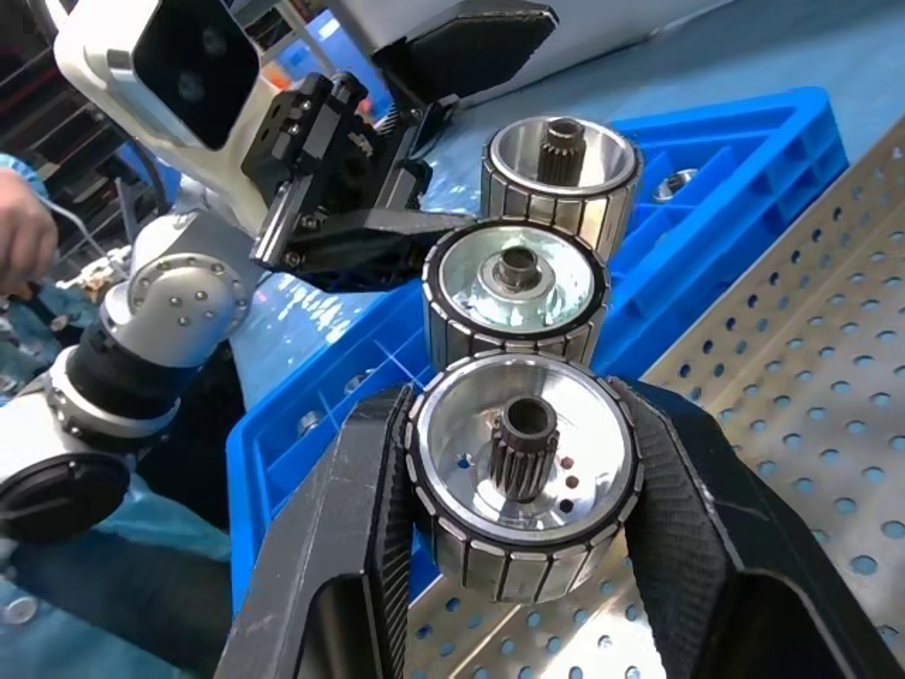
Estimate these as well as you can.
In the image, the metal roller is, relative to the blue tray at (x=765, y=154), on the left.
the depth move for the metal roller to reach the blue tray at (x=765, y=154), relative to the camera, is farther
